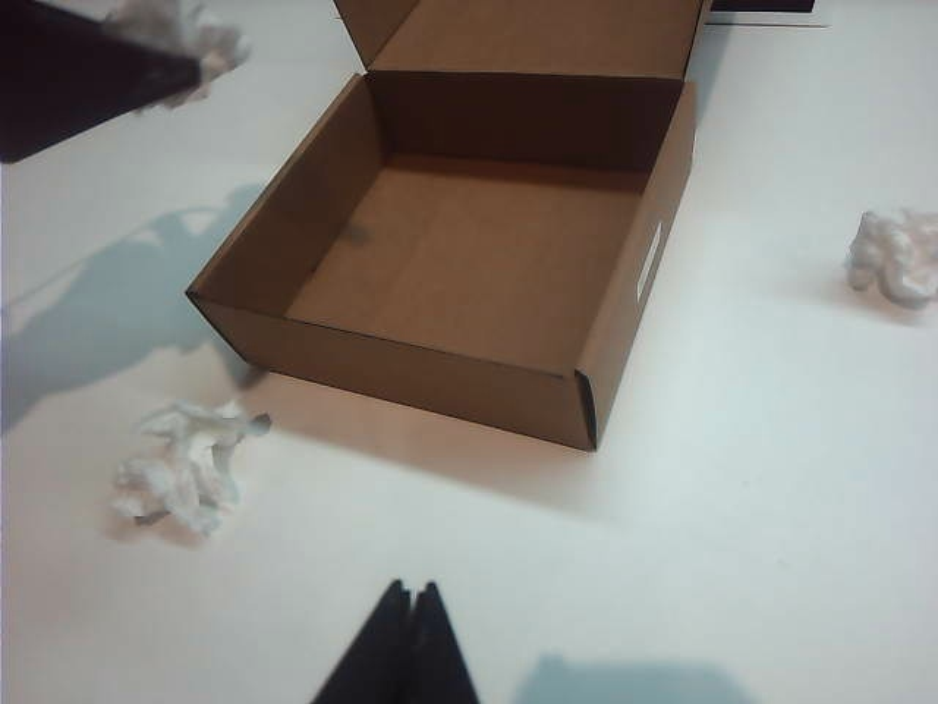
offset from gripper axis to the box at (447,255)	15 millimeters left / 74 millimeters down.
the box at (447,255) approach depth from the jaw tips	296 millimeters.
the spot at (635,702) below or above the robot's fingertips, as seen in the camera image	Below.
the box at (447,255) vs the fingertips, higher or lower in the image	Higher.
